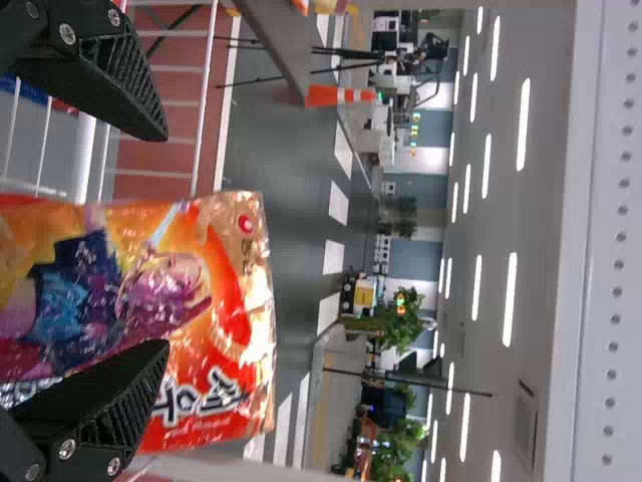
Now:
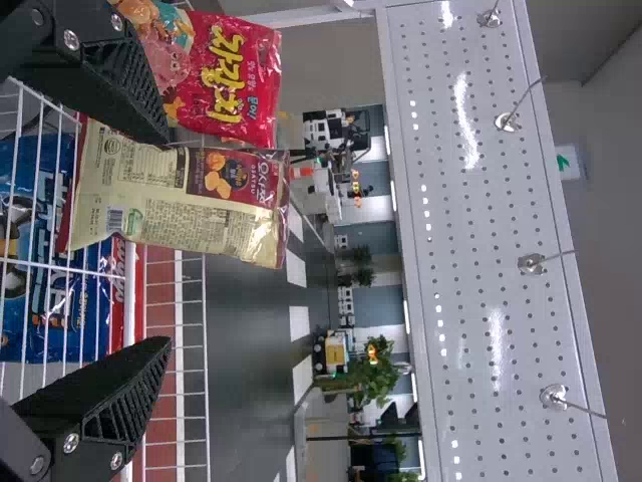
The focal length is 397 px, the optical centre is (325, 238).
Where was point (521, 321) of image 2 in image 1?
out of view
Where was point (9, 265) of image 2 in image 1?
out of view
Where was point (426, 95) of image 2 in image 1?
out of view
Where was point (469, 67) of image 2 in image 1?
out of view
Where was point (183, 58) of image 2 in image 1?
out of view
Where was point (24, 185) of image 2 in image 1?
out of view
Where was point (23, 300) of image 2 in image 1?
out of view
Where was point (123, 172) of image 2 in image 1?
out of view
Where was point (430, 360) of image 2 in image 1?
[594, 173]
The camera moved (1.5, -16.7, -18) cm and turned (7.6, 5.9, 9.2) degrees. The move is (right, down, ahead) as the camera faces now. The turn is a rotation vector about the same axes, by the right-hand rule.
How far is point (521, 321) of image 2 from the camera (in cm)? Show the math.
Same point in image 1: out of view, so can't triangulate
Estimated depth ≈ 43.0 cm
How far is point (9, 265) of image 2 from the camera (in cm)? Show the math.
Same point in image 1: out of view, so can't triangulate
Estimated depth ≈ 42.2 cm
